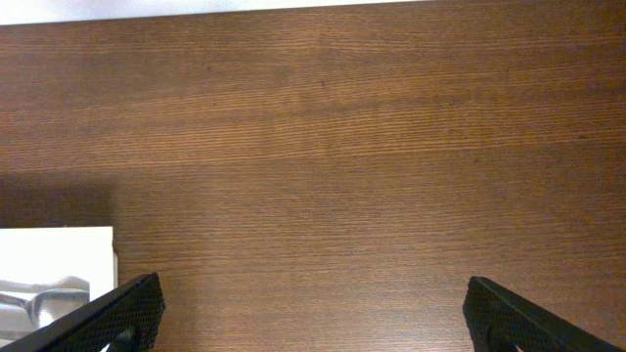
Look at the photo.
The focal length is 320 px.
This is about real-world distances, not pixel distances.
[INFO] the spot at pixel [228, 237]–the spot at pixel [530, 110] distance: 0.309 m
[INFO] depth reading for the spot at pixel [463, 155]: 0.296 m
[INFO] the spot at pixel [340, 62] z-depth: 0.306 m
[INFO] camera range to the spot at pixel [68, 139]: 0.307 m
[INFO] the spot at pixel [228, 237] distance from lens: 0.295 m
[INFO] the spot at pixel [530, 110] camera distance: 0.298 m
